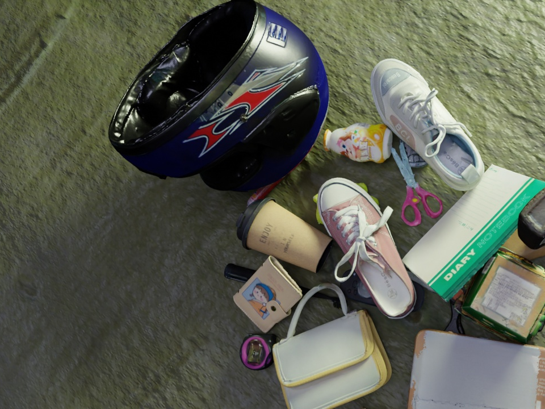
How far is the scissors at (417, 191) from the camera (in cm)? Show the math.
Edge pixels: (391, 148), (437, 217)
Physical size parallel to the image plane ≈ 13.0 cm
Apparent size = √((437 − 391)² + (217 − 148)²) = 83 px
Focal length ≈ 520 px
Depth = focal length × physical size ÷ apparent size = 520 × 13.0 ÷ 83 = 81.4 cm
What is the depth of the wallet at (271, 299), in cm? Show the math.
Edge pixels: (246, 316), (289, 275)
Physical size parallel to the image plane ≈ 9.4 cm
Apparent size = √((289 − 246)² + (316 − 275)²) = 59 px
Depth = focal length × physical size ÷ apparent size = 520 × 9.4 ÷ 59 = 82.8 cm
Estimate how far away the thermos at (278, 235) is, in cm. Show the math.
Edge pixels: (239, 216), (330, 248)
Physical size parallel to the image plane ≈ 15.4 cm
Apparent size = √((330 − 239)² + (248 − 216)²) = 96 px
Depth = focal length × physical size ÷ apparent size = 520 × 15.4 ÷ 96 = 83.4 cm
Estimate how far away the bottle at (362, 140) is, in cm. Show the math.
Edge pixels: (323, 140), (391, 144)
Physical size parallel to the image plane ≈ 11.1 cm
Apparent size = √((391 − 323)² + (144 − 140)²) = 68 px
Depth = focal length × physical size ÷ apparent size = 520 × 11.1 ÷ 68 = 84.9 cm
